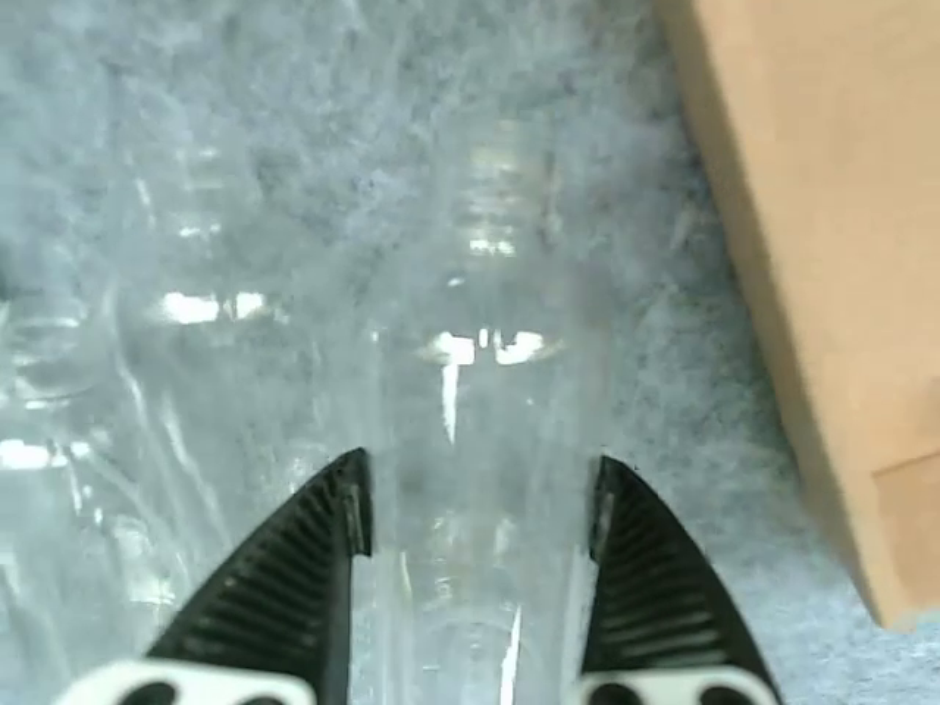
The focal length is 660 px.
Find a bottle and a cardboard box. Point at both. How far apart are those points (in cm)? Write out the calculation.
Bottle: pixel (488, 331), depth ≈ 13.4 cm
Cardboard box: pixel (811, 94), depth ≈ 11.4 cm
Gap in the image plane ≈ 6.8 cm
Depth gap = 13.4 − 11.4 = 2.0 cm
Straight-line distance = √(gap in the image plane² + depth gap²) = √(6.8² + 2.0²) = 7.1 cm
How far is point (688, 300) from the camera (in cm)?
13.7
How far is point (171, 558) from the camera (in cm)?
18.4
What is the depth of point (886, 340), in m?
0.140
